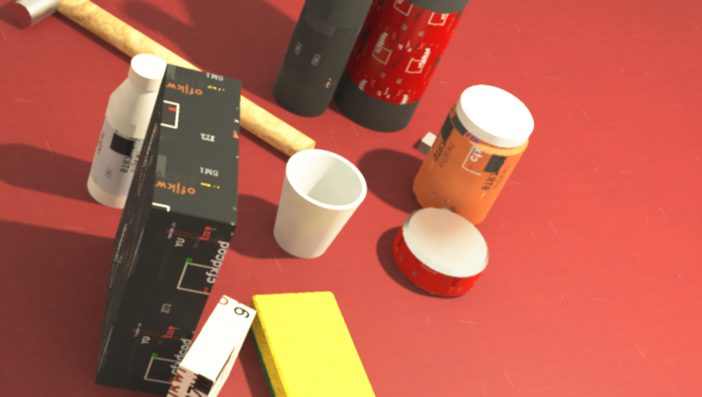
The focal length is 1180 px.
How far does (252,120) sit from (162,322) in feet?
1.116

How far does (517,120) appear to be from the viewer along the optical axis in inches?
43.07

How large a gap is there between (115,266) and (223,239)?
0.175 m

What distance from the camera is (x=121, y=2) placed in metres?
1.226

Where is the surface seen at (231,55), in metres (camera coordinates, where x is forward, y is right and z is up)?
(1.225, -0.124, 0.148)

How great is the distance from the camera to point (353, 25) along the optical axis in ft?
3.685

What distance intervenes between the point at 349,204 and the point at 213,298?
0.151 m

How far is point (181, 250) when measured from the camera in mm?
784

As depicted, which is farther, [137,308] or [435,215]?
[435,215]

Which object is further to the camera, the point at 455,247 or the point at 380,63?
the point at 380,63

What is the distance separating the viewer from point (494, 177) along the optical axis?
1.102m

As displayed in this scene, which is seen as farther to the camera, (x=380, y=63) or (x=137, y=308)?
(x=380, y=63)

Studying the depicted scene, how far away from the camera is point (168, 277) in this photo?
80.2 centimetres

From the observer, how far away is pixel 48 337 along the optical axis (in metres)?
0.896

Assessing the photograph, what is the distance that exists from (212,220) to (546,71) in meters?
0.741

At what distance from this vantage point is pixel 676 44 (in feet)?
5.160

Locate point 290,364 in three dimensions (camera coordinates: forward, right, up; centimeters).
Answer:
(92.1, -4.7, -13.0)
